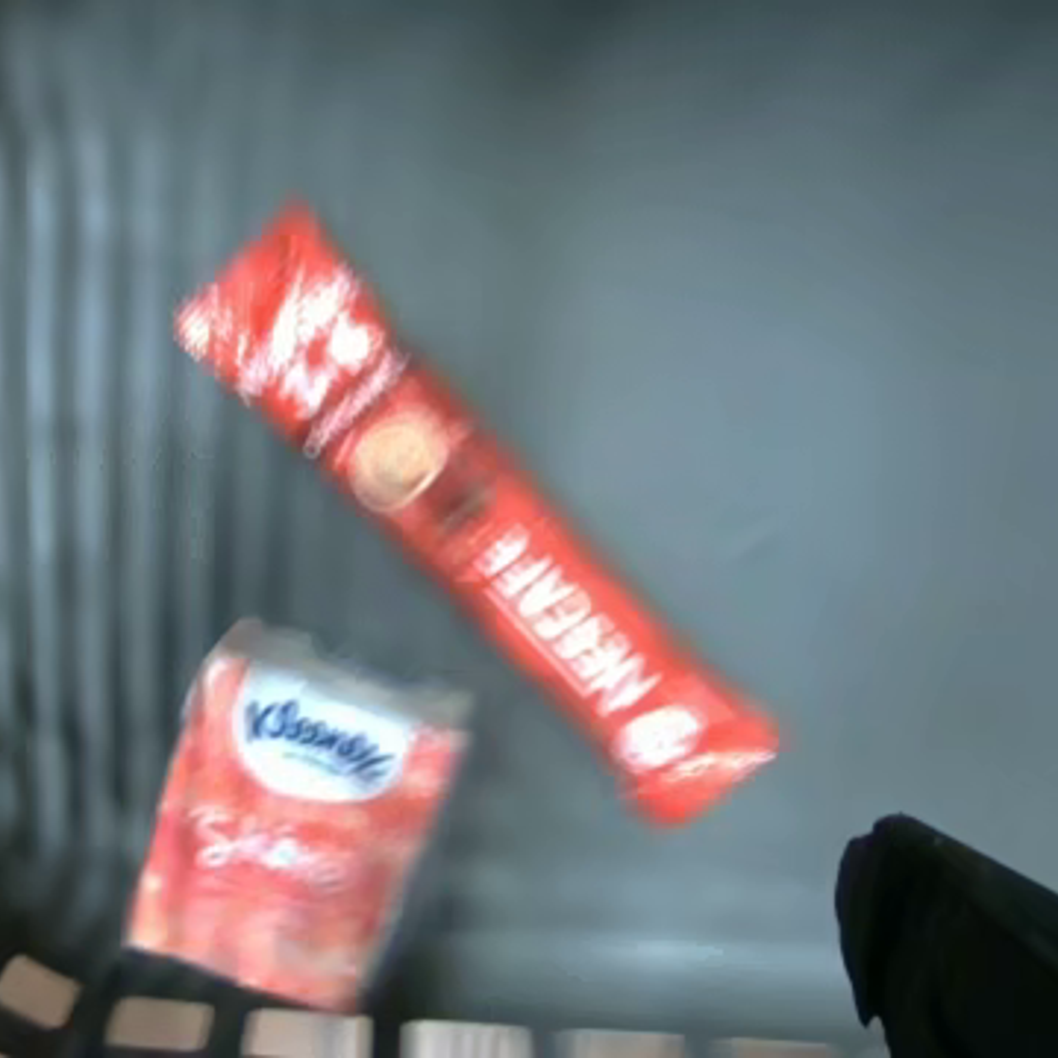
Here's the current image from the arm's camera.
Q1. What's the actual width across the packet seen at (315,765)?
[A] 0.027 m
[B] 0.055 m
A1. B

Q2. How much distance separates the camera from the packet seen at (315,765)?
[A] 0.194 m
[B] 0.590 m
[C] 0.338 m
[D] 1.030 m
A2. A

